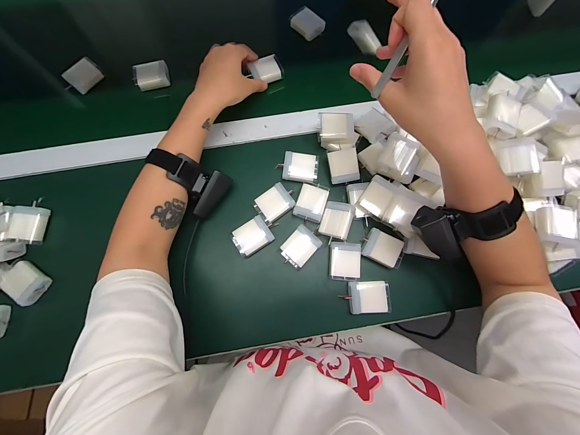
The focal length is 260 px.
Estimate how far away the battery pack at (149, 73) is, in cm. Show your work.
Edges: (133, 79), (169, 72)
Real size ≈ 5.9 cm
Apparent size = √((169 − 133)² + (79 − 72)²) = 37 px
Depth = focal length × real size ÷ apparent size = 260 × 5.9 ÷ 37 = 41.5 cm
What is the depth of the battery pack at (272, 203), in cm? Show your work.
Edges: (259, 214), (288, 192)
Real size ≈ 5.3 cm
Apparent size = √((288 − 259)² + (214 − 192)²) = 36 px
Depth = focal length × real size ÷ apparent size = 260 × 5.3 ÷ 36 = 38.3 cm
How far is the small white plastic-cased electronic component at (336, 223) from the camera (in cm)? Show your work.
Edges: (344, 202), (332, 237)
Real size ≈ 5.2 cm
Apparent size = √((344 − 332)² + (237 − 202)²) = 37 px
Depth = focal length × real size ÷ apparent size = 260 × 5.2 ÷ 37 = 36.5 cm
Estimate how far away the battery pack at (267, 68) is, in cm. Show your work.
Edges: (251, 75), (280, 65)
Real size ≈ 5.2 cm
Apparent size = √((280 − 251)² + (75 − 65)²) = 31 px
Depth = focal length × real size ÷ apparent size = 260 × 5.2 ÷ 31 = 43.6 cm
